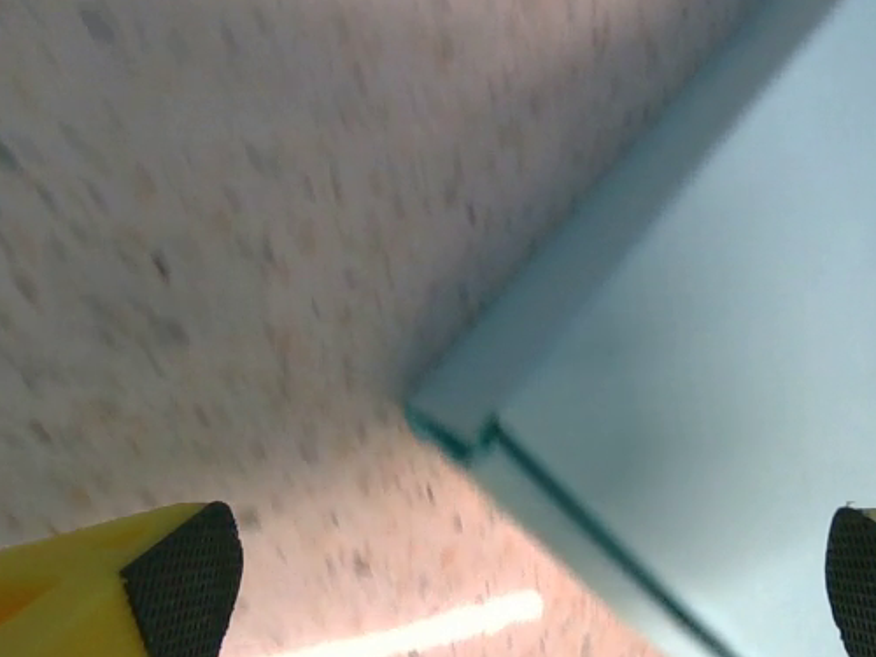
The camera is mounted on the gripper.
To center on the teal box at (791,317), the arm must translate right.
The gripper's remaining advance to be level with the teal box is 5cm.
